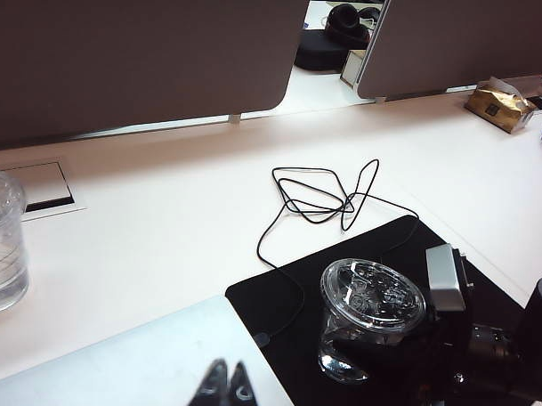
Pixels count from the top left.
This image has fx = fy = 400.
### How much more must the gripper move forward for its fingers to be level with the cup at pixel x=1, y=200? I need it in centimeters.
25.5 cm.

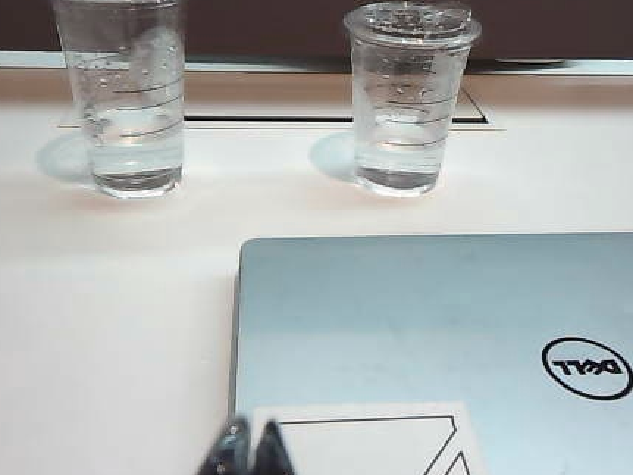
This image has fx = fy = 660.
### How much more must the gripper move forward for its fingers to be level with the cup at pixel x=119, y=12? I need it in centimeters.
34.3 cm.

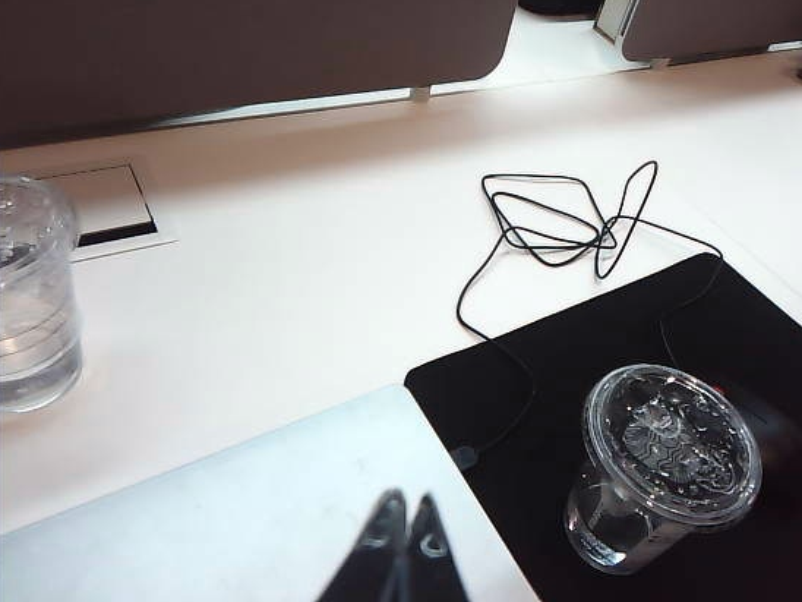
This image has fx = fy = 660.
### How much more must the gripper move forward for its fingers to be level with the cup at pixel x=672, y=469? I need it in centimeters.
18.2 cm.

